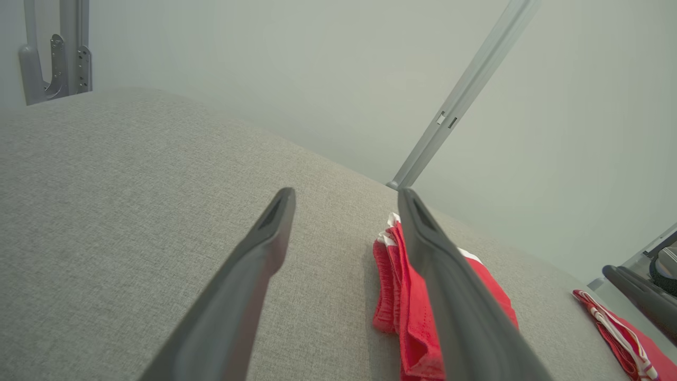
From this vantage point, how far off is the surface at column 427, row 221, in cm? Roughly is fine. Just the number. 9
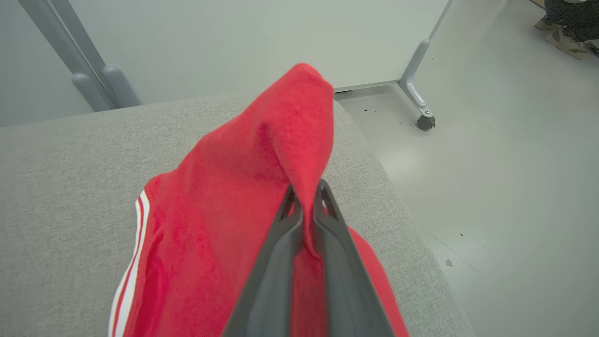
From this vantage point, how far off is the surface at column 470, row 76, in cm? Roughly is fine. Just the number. 115
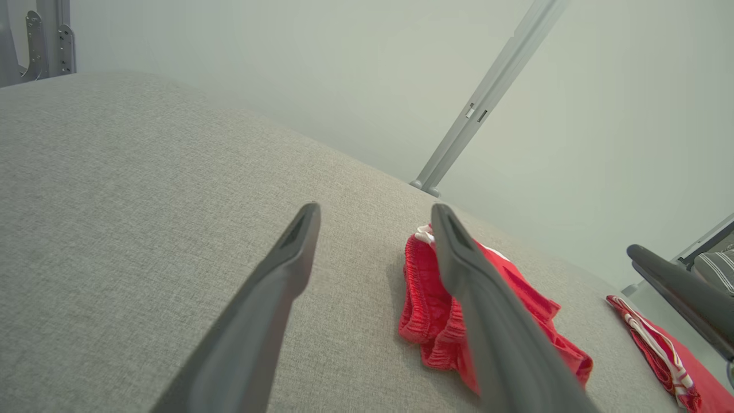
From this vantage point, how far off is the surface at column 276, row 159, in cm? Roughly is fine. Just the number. 33
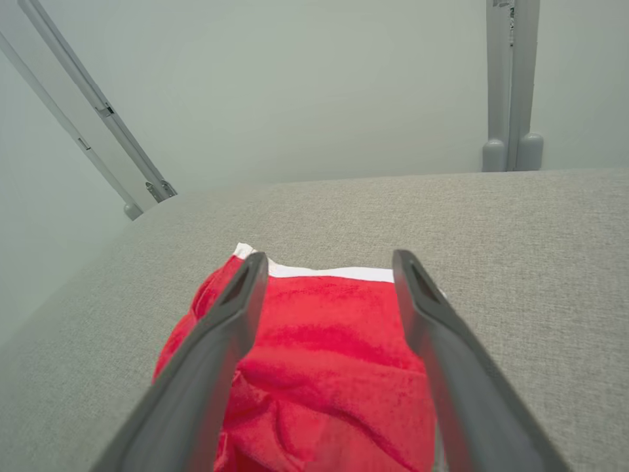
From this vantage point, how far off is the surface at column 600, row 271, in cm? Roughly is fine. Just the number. 21
